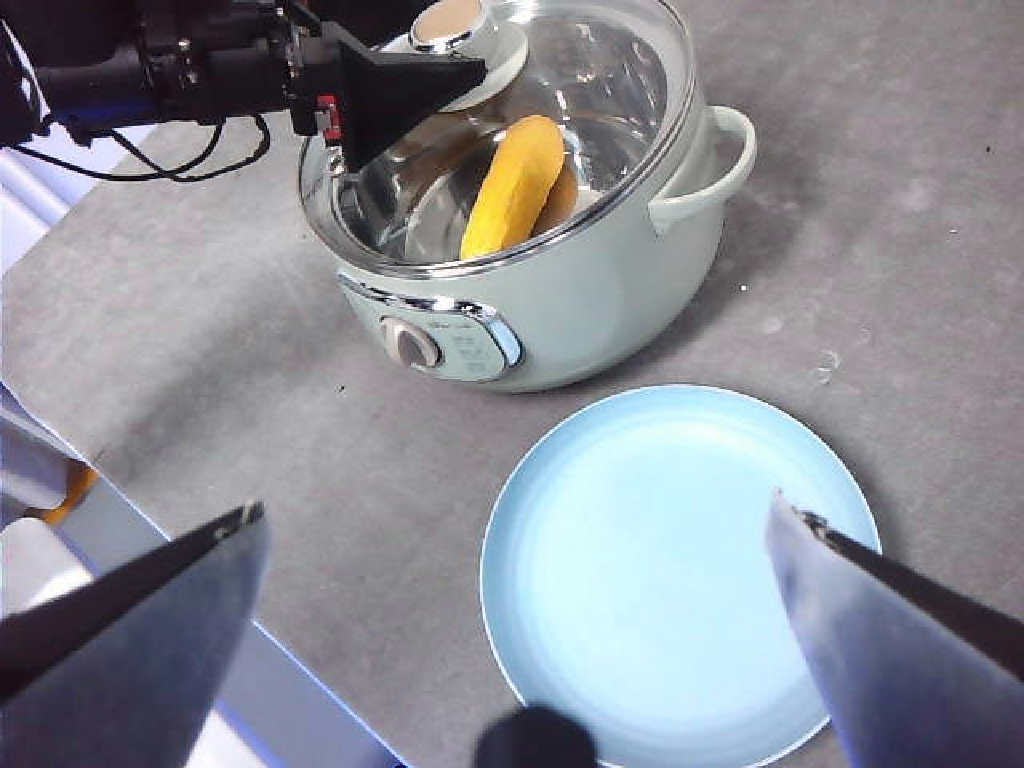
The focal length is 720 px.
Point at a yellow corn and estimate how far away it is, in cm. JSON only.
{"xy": [524, 168], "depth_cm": 46.2}
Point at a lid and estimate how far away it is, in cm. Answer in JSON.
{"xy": [610, 63], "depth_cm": 45.8}
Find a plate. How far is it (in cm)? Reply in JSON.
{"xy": [634, 615], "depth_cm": 37.4}
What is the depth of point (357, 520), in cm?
46.4
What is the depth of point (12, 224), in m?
1.339
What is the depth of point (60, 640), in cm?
8.1
